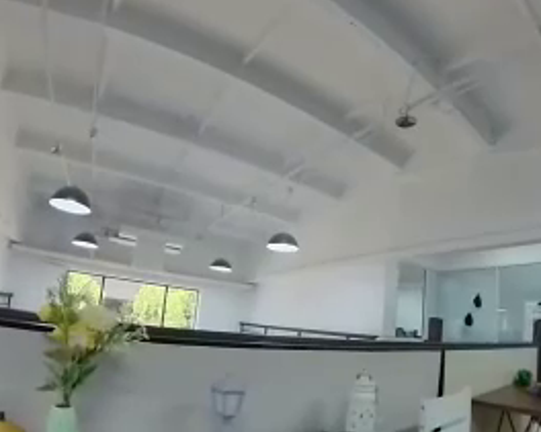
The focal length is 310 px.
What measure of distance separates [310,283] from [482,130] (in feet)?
13.155

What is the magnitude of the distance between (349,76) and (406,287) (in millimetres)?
3744

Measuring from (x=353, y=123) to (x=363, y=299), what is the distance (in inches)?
107.57

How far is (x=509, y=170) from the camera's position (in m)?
3.196

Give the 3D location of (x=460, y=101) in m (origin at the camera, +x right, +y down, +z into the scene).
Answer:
(2.005, -1.351, 2.995)

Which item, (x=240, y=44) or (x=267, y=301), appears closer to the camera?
(x=240, y=44)

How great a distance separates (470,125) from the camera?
311.4 cm

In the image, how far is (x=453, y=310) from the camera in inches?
186.07

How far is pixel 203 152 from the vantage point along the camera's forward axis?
4907 mm

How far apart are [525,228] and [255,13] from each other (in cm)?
360.8

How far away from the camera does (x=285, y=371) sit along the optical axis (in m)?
0.745

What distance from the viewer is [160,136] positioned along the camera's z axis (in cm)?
438.3

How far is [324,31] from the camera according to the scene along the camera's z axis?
2821 millimetres

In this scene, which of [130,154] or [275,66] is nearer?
[275,66]

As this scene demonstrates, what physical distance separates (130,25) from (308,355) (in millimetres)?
3446

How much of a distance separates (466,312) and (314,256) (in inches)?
120.28

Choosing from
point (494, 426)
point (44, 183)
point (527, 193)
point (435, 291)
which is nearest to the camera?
point (494, 426)

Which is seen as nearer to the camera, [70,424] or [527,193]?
[70,424]

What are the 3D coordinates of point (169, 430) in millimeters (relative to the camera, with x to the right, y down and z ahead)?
(-242, 456, 570)

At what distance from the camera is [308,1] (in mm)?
2535

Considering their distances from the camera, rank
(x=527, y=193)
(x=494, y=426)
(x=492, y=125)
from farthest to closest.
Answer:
(x=492, y=125) → (x=527, y=193) → (x=494, y=426)

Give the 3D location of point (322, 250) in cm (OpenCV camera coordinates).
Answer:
(99.1, 65.2, 582.4)

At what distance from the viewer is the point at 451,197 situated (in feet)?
12.587
